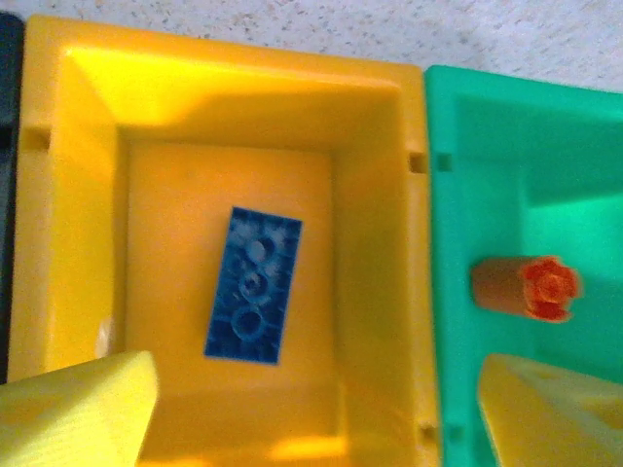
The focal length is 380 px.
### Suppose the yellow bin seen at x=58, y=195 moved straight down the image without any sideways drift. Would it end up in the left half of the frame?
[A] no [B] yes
B

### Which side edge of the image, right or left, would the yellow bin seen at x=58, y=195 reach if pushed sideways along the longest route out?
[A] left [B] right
B

